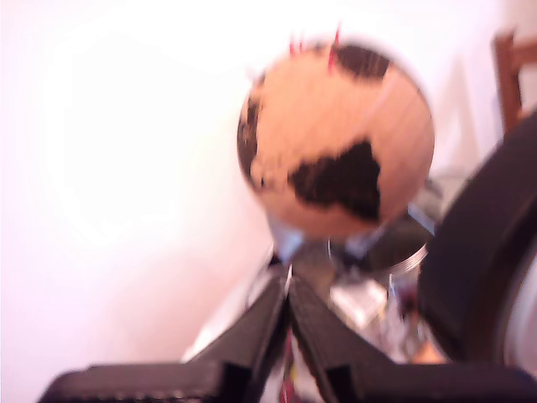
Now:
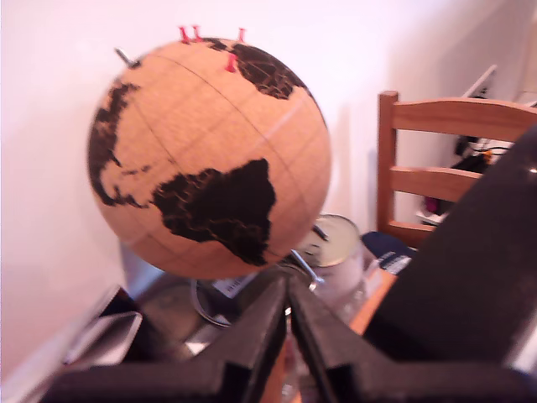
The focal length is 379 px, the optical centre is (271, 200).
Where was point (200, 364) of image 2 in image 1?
on the gripper
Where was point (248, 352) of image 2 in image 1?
on the gripper
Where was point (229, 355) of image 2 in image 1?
on the gripper
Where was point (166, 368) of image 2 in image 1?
on the gripper
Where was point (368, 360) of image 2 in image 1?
on the gripper
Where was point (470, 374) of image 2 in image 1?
on the gripper
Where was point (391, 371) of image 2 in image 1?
on the gripper
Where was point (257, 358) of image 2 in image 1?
on the gripper
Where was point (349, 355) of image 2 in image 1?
on the gripper
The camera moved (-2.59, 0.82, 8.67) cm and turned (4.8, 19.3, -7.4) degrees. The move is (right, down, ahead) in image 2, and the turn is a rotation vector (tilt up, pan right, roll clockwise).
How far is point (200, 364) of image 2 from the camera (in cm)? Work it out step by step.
Match in image 1: it moves with the camera, so can't triangulate
Depth ≈ 5.9 cm
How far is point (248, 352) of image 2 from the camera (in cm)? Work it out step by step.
Match in image 1: it moves with the camera, so can't triangulate
Depth ≈ 8.3 cm
